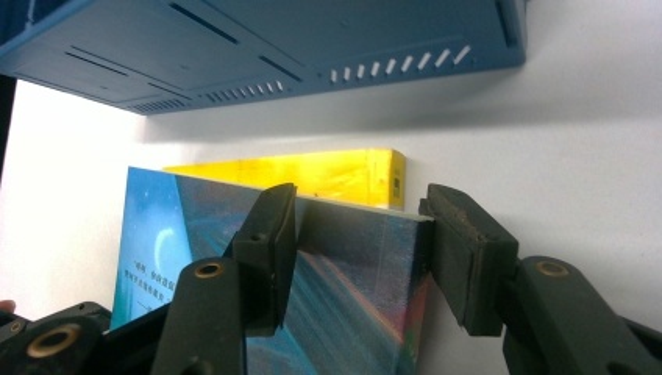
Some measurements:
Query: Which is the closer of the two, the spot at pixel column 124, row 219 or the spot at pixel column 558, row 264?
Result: In the comparison between the spot at pixel column 124, row 219 and the spot at pixel column 558, row 264, the closer to the camera is the spot at pixel column 558, row 264.
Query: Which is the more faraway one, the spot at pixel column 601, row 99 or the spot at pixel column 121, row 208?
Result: Comparing the spot at pixel column 601, row 99 with the spot at pixel column 121, row 208, the object at greater depth is the spot at pixel column 121, row 208.
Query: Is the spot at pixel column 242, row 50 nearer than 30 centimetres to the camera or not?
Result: yes
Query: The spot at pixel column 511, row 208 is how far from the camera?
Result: In camera coordinates, the spot at pixel column 511, row 208 has a depth of 11.1 centimetres.
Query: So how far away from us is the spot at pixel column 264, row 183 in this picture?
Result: The distance between the lens and the spot at pixel column 264, row 183 is 15.4 centimetres.
